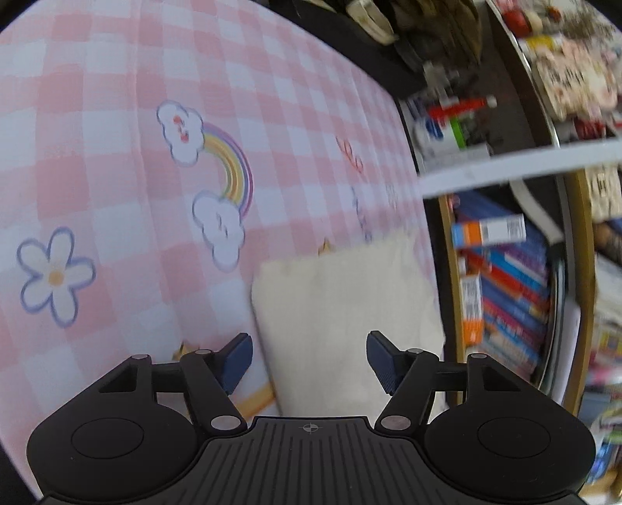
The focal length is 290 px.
**Along the viewing direction, how far away is the spot at (107,86)?**
That's 105 millimetres.

**Kindly provide the distance between the spot at (463,83) and the spot at (243,330).**
717 millimetres

**Between the spot at (151,385) and the spot at (463,83), which is further from where the shot was taken?**
The spot at (463,83), I'd say.

